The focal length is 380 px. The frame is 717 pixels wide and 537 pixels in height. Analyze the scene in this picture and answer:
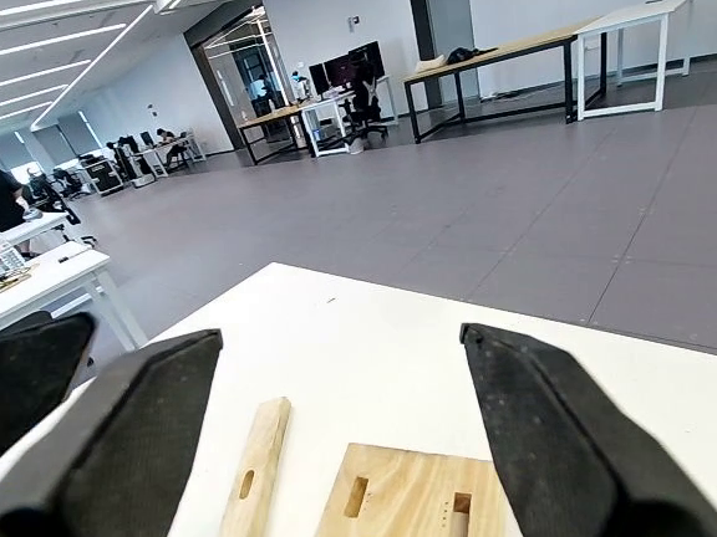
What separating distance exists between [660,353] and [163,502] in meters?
0.383

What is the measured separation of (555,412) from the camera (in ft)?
0.197

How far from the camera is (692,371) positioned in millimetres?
296

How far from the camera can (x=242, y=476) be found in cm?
32.9

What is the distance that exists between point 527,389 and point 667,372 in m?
0.323

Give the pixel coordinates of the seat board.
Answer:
(408, 518)

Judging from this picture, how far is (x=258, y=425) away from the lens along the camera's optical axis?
38.7cm

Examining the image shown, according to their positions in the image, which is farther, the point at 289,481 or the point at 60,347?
the point at 289,481

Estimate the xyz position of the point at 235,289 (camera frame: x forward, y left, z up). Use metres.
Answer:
(0.717, 0.235, -0.040)

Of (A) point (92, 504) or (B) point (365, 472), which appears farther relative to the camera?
(B) point (365, 472)

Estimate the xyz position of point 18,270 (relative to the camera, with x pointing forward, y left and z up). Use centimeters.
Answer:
(138.7, 127.0, -0.6)

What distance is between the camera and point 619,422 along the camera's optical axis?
2.22 inches

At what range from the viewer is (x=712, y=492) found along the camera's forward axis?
228 mm

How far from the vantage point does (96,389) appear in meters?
0.062

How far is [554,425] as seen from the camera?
6.0 cm

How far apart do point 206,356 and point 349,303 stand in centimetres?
45.7
